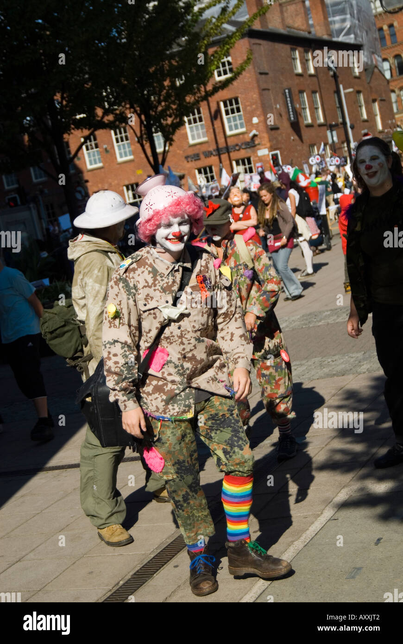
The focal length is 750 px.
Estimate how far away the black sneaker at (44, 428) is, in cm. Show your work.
Edge pixels: (49, 413), (49, 441)
Physical span across the view ≈ 29.0 cm
Span in the image = 441 − 413 = 28 px
Distance = focal length × physical span / span in the image = 750 × 29.0 / 28 = 776.8 cm
